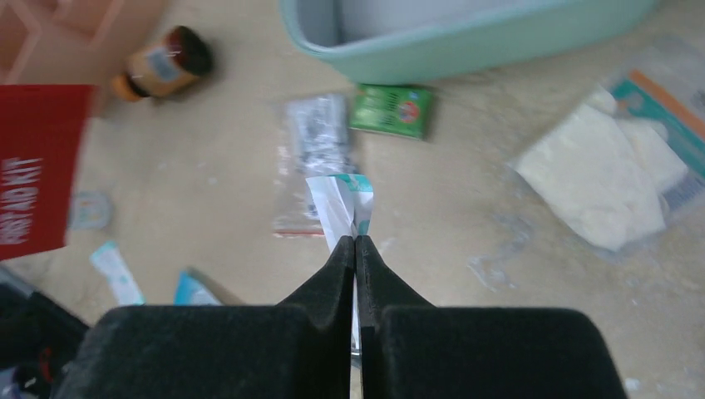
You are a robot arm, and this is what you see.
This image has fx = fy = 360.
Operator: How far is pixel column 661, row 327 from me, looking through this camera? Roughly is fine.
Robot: 0.23 metres
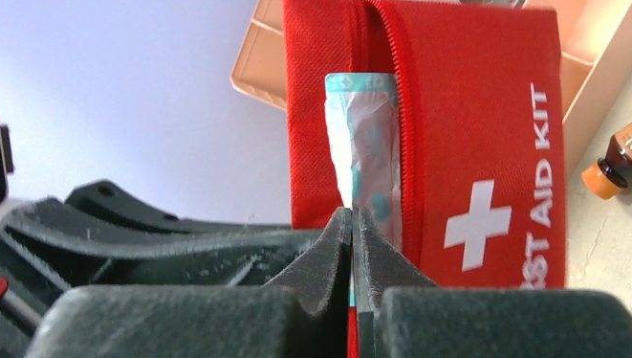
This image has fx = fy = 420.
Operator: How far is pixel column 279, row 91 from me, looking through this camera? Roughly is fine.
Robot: 0.58 metres
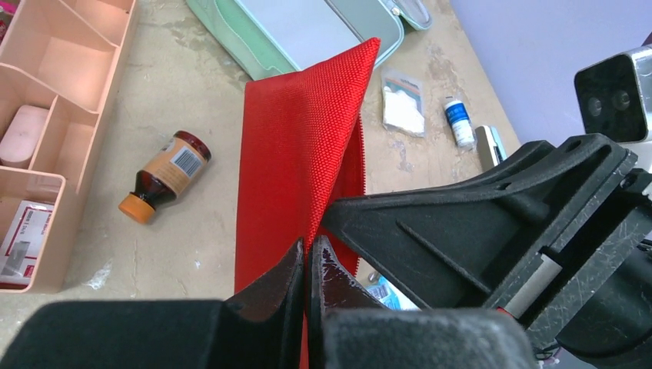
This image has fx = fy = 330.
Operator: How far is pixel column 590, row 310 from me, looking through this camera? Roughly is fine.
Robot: 0.13 metres
